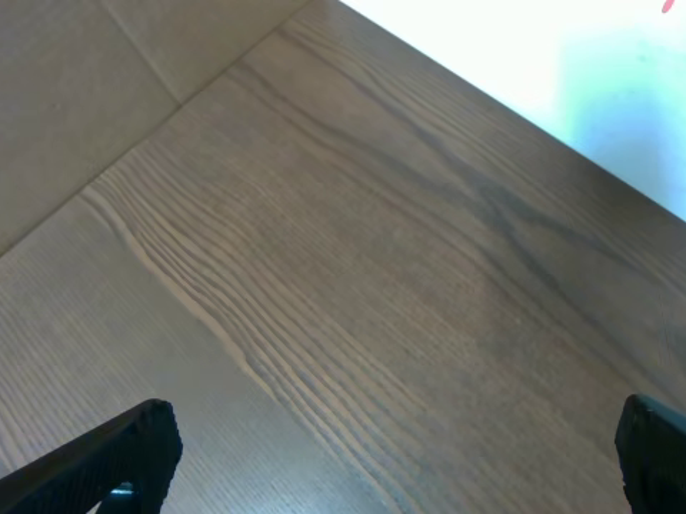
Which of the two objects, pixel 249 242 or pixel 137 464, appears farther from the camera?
pixel 249 242

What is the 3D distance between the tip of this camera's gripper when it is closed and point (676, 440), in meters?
0.05

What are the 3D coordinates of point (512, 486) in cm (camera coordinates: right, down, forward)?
(12.9, 17.4, 34.0)

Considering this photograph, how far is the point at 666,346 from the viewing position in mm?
357

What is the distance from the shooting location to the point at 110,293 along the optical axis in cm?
44.9

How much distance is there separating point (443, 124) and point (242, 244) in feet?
0.76

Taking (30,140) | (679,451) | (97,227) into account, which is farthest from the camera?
(97,227)

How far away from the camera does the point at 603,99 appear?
1.214ft

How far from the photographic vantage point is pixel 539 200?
16.52 inches

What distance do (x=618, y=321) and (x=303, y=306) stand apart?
270 millimetres

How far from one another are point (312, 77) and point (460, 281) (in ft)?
0.91

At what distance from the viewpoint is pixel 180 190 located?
0.48 metres

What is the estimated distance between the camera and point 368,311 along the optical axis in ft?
1.33

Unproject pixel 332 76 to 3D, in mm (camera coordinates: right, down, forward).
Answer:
(-10, -196, 507)

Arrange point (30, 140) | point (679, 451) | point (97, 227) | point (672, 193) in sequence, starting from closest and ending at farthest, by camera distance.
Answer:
point (679, 451) < point (672, 193) < point (30, 140) < point (97, 227)

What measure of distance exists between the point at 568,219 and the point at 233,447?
0.35m

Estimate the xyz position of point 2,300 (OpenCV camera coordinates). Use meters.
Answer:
(-0.318, 0.041, 0.463)

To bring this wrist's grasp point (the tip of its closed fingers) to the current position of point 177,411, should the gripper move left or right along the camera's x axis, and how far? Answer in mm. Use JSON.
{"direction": "left", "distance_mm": 144}

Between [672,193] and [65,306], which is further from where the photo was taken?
[65,306]

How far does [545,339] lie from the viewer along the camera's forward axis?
0.38m

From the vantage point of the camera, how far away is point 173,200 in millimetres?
476

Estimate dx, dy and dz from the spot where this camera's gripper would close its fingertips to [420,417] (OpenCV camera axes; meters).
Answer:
(0.055, 0.095, 0.273)

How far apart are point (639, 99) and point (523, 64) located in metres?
0.11

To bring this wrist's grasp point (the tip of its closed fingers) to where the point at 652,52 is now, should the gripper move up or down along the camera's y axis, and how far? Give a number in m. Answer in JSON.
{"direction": "up", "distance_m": 0.181}

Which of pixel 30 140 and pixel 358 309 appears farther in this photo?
pixel 30 140

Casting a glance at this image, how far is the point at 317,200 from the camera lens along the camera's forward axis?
45.3 cm

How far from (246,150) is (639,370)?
416 mm
